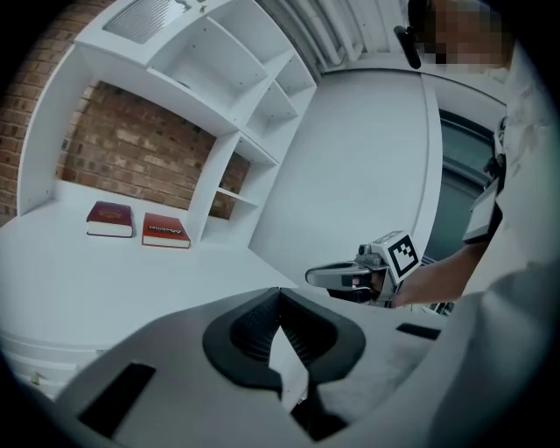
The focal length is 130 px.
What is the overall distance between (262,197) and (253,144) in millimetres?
272

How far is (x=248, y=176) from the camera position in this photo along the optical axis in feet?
2.623

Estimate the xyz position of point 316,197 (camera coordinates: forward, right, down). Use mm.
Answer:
(887, 254, -179)

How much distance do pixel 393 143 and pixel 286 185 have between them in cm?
83.0

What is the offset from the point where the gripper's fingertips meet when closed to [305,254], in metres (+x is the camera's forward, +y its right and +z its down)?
(0.755, 0.168, 0.156)

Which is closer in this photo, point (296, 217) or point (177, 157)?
point (177, 157)

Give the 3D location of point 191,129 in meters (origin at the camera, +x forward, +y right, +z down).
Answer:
(0.530, -0.464, -0.496)

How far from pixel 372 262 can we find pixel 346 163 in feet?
2.706

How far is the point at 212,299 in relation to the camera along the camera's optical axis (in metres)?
0.274

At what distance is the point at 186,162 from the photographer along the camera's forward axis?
58.7cm

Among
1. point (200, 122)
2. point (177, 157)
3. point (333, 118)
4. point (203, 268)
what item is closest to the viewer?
point (203, 268)

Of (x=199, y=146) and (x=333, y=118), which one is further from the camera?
(x=333, y=118)

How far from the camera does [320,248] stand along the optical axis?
0.814m

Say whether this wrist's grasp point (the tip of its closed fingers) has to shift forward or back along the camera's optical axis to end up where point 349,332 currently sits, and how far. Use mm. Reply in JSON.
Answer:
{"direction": "back", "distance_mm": 64}

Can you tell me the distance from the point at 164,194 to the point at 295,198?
84.0 centimetres

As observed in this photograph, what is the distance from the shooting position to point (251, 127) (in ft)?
2.324

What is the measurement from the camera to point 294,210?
968 millimetres

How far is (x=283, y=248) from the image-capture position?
96.6cm

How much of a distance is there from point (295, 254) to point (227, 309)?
86.7 centimetres

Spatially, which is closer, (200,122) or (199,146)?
(200,122)

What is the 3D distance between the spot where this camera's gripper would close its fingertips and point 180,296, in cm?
28.6

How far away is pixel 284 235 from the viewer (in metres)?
0.978

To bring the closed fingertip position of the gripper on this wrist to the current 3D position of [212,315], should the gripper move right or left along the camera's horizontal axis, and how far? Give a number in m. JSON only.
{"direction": "left", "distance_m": 0.045}

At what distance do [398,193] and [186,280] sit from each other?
3.365 ft

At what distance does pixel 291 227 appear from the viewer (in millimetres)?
958

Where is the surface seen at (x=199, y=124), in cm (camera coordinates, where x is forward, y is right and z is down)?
(48.8, -38.1, -47.2)

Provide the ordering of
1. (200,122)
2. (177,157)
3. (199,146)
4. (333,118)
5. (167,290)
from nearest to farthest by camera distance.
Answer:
(167,290) < (200,122) < (177,157) < (199,146) < (333,118)
